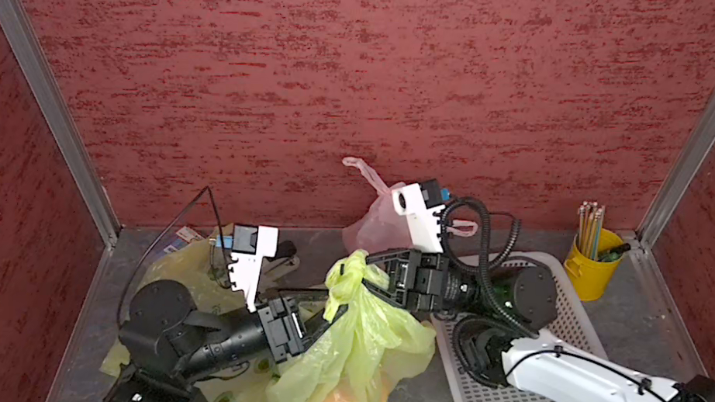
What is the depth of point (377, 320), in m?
0.599
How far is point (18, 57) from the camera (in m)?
0.927
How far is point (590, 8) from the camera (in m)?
0.889
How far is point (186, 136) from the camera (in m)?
1.080
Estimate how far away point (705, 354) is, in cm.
108.8
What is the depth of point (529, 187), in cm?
116.2
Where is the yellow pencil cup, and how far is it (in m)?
(594, 279), 1.071 m
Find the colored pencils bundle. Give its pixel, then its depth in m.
(591, 214), 1.024 m
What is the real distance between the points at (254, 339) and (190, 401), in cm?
8.7
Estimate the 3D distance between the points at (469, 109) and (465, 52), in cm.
11.0
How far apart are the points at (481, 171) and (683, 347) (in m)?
0.526
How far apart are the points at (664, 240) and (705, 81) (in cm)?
34.6
